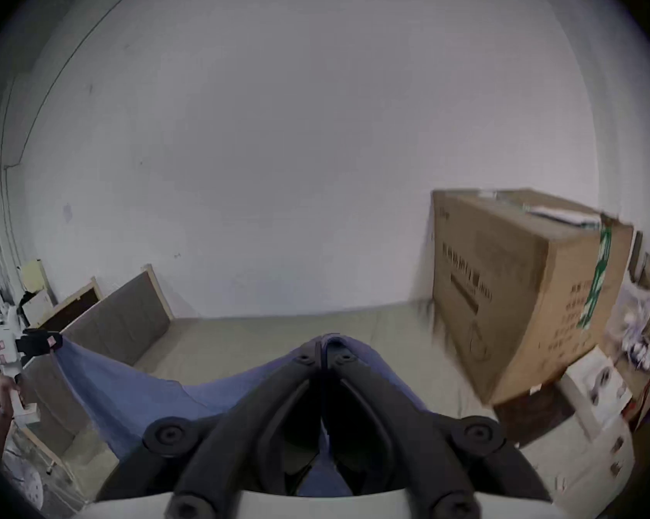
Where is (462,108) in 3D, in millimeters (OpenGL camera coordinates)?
(563, 612, -638)

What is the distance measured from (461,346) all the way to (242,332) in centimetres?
93.6

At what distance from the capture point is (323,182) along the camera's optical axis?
32.36 inches

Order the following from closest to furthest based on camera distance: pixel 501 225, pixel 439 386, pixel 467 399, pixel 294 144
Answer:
pixel 501 225
pixel 467 399
pixel 439 386
pixel 294 144

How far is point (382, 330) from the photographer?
84.4 centimetres

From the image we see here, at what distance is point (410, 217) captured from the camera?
0.847 metres

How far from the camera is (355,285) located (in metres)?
0.983

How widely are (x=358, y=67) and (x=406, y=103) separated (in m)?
0.237

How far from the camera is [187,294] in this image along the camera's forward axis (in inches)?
43.15

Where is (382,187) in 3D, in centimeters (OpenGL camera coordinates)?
(22.8, 28.1, -81.1)

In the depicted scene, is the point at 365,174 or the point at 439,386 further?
the point at 365,174

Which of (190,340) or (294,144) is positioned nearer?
(294,144)

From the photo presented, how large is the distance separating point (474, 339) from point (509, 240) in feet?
1.134

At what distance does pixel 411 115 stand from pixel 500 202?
46.0cm

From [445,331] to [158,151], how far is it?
1.542 meters

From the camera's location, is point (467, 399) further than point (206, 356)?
No

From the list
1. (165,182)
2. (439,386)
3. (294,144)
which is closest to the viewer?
(439,386)

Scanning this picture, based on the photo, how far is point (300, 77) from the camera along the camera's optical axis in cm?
65.6

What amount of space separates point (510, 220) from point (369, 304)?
742mm

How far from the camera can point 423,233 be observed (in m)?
0.867

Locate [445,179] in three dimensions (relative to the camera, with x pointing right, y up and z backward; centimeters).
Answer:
(49.4, 32.4, -77.0)

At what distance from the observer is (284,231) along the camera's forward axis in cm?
91.1

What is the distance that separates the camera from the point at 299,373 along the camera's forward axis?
8.3 cm
